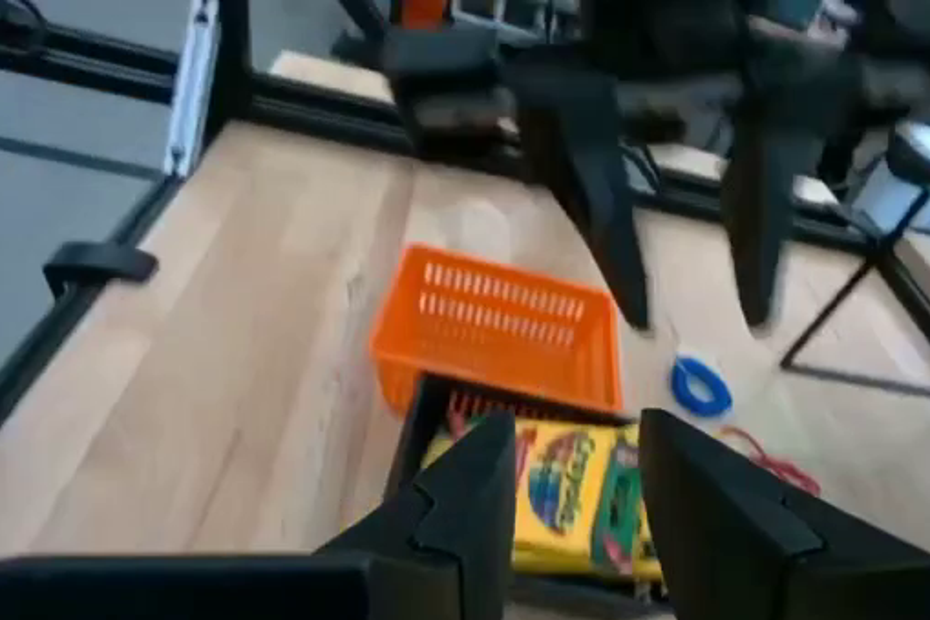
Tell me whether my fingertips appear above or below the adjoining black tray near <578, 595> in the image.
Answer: The fingertips appear above the adjoining black tray near <578, 595> in the image.
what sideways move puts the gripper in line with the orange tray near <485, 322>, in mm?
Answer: Roughly 36 mm to the left.
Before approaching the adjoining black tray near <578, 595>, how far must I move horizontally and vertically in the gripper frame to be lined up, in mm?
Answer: Move the gripper 17 mm to the right and 153 mm down.
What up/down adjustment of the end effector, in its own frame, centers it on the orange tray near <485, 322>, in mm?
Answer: For the arm to point straight at the orange tray near <485, 322>, its up/down shift in gripper coordinates is 94 mm down.
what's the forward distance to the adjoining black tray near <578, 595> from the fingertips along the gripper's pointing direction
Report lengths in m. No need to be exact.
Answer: Close to 0.11 m.
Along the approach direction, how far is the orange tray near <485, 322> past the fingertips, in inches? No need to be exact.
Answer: 13 in from the fingertips.
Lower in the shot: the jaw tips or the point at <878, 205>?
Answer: In the shot, the jaw tips appear lower than the point at <878, 205>.
